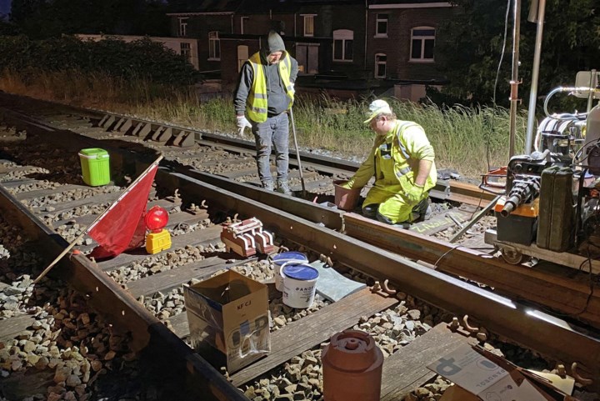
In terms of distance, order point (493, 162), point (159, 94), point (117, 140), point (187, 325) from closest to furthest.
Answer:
1. point (187, 325)
2. point (493, 162)
3. point (117, 140)
4. point (159, 94)

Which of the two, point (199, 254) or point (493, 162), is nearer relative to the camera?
point (199, 254)

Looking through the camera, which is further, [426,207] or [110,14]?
[110,14]

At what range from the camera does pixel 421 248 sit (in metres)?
4.84

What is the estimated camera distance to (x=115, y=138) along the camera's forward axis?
38.1ft

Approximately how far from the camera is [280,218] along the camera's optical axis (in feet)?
18.4

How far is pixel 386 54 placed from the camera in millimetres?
34062

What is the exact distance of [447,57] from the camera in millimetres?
15781

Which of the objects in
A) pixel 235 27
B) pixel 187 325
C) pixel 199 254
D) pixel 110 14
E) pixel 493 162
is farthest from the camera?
pixel 110 14

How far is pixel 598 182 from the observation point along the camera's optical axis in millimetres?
3947

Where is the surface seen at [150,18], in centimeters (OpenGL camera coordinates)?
(-1404, 1705, -5184)

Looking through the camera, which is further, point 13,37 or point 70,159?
point 13,37

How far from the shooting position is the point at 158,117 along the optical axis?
48.7 ft

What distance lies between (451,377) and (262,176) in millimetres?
4823

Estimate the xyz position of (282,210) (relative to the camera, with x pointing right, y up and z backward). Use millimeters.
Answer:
(-205, -115, -6328)

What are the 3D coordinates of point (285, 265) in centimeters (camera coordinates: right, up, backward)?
(-12, -52, -441)

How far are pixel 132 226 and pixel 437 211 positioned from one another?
11.0 ft

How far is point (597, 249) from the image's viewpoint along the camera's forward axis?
12.8 ft

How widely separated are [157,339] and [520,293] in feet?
8.60

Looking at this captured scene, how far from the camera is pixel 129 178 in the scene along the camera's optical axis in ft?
27.4

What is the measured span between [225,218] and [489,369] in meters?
4.07

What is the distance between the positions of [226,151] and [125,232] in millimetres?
5246

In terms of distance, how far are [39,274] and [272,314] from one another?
7.62 feet
